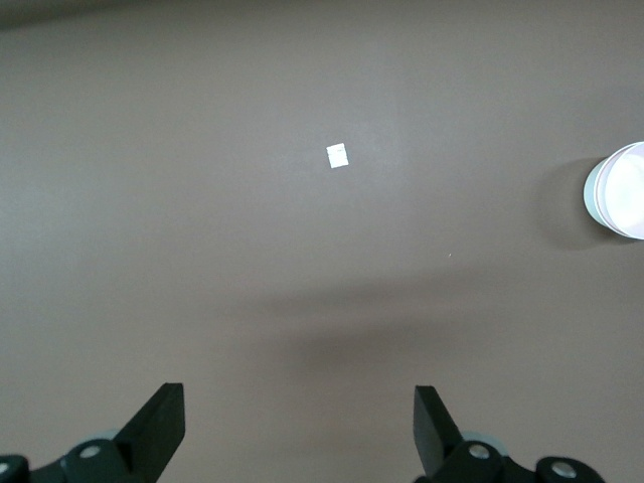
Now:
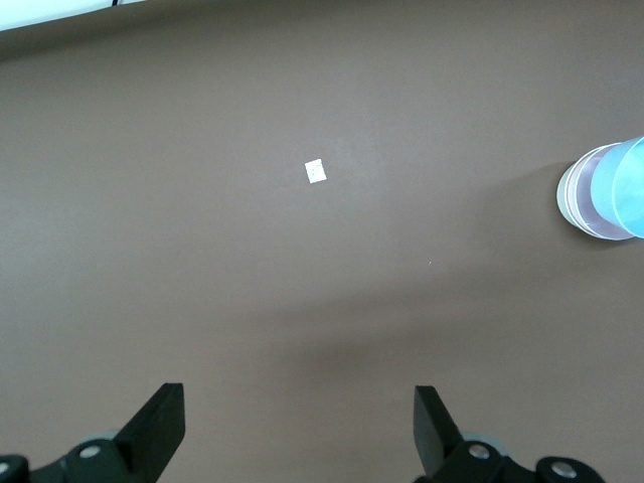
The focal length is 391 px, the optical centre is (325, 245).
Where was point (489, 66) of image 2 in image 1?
[523, 55]
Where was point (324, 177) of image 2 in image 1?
[346, 162]
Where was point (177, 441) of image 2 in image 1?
on the gripper
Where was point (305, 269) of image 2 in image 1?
[322, 256]
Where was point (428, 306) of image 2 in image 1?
[445, 299]
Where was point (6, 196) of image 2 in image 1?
[16, 168]
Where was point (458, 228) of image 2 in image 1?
[481, 221]
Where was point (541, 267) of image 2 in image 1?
[564, 264]
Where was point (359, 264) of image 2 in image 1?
[378, 253]
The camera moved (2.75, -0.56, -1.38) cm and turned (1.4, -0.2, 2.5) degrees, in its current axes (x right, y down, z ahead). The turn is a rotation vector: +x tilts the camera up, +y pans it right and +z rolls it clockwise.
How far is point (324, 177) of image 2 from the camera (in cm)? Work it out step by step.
Match in image 1: (346, 162)
Lens distortion: small
With the camera's turn undone = (346, 162) rotated by (-1.4, 0.2, -2.5) degrees = (344, 171)
Disparity in x = 344 − 324 = 20 px
Pixels from centre = 344 − 325 = 19 px
Depth = (focal length × move right − pixels from centre × move ahead) ÷ disparity = (391 × 2.75 − 19 × (-1.38)) ÷ 20 = (1075.25 − (-26.22)) ÷ 20 = 1101.47 ÷ 20 = 55.1 cm
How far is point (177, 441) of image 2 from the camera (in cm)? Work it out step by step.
Match in image 1: it moves with the camera, so can't triangulate
Depth ≈ 14.3 cm
